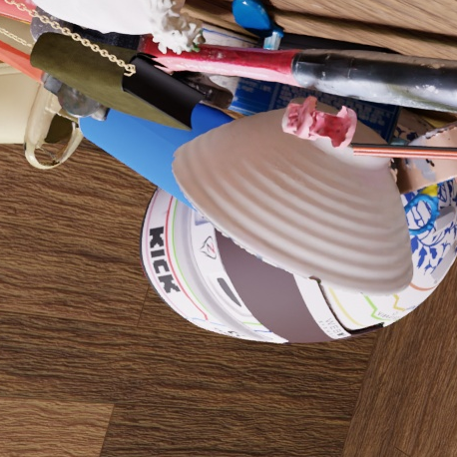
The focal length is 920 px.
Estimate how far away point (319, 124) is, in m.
0.449
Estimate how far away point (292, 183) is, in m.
0.560
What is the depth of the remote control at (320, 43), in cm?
56.9
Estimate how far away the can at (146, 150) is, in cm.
74.4
